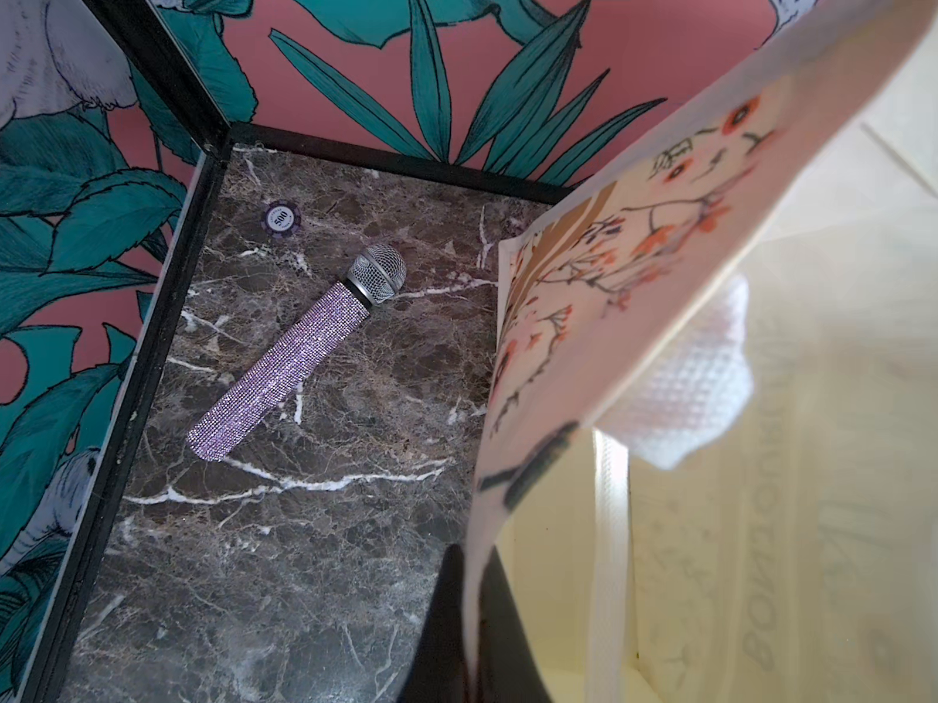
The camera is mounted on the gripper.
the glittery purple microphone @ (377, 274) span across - 0.038 metres
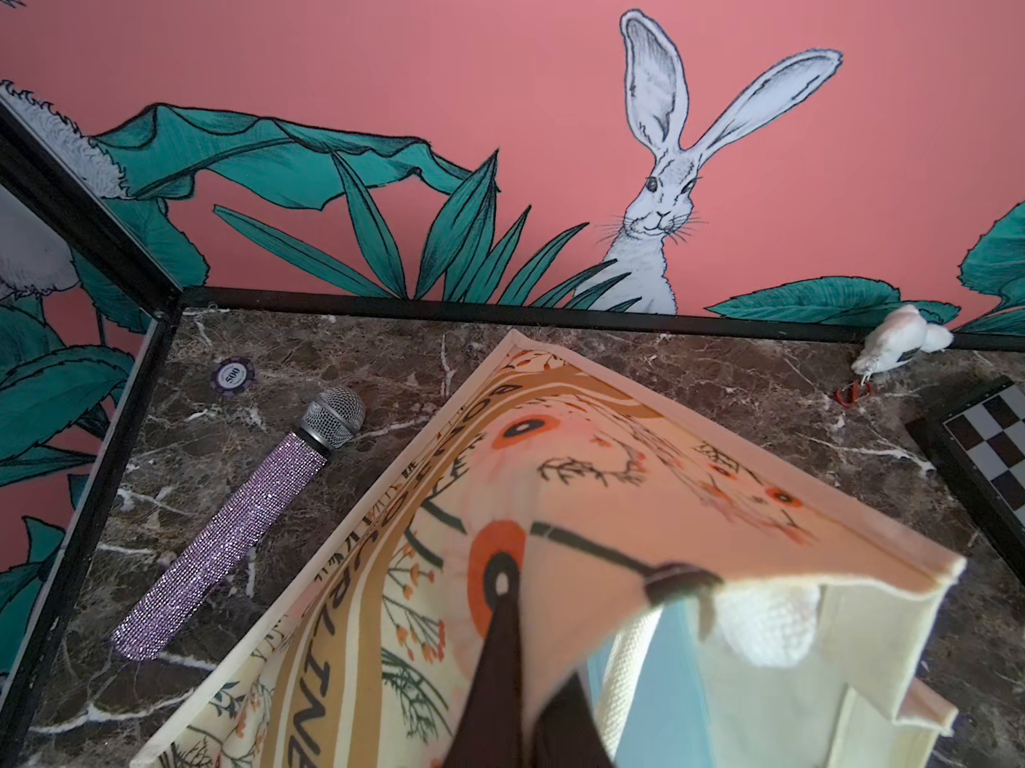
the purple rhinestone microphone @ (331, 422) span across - 0.040 metres
